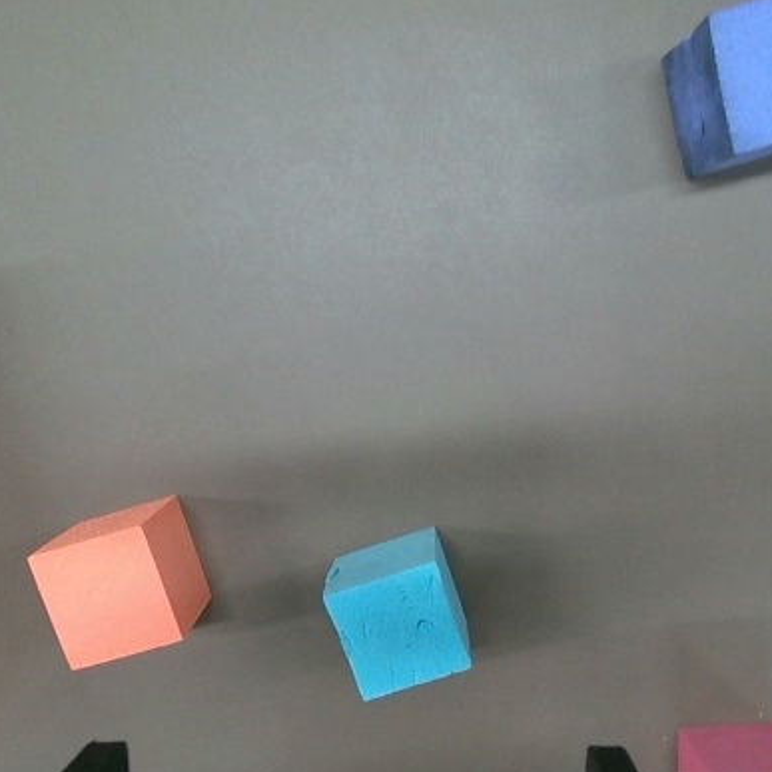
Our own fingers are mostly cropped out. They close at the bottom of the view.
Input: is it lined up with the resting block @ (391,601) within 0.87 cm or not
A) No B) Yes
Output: A
